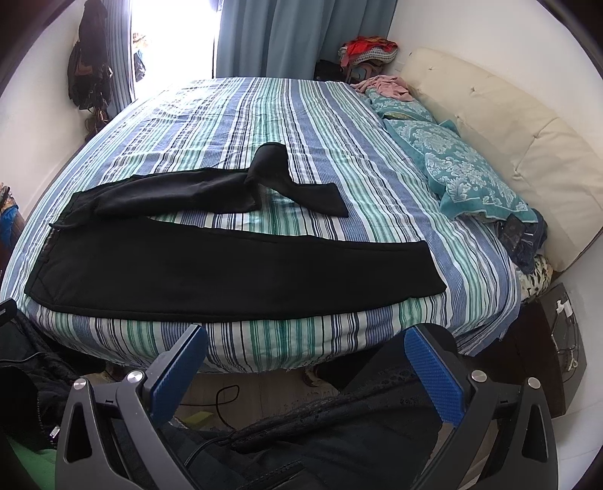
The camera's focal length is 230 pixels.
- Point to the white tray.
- white tray not visible
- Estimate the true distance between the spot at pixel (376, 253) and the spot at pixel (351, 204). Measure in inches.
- 6.1 in
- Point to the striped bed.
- (241, 113)
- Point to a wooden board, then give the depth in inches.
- can't see any wooden board
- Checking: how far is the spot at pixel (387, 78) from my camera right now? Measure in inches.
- 43.6 in
